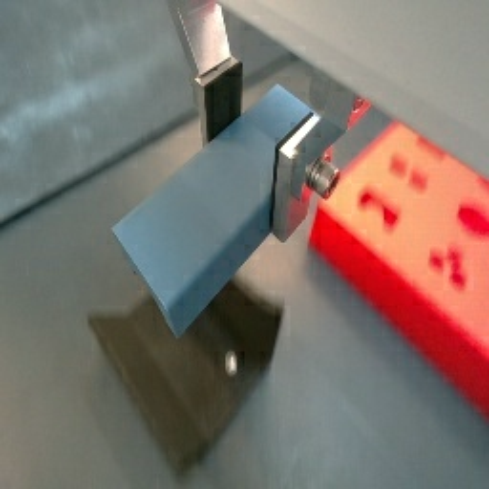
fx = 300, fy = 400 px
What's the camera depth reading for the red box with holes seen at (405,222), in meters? 0.301 metres
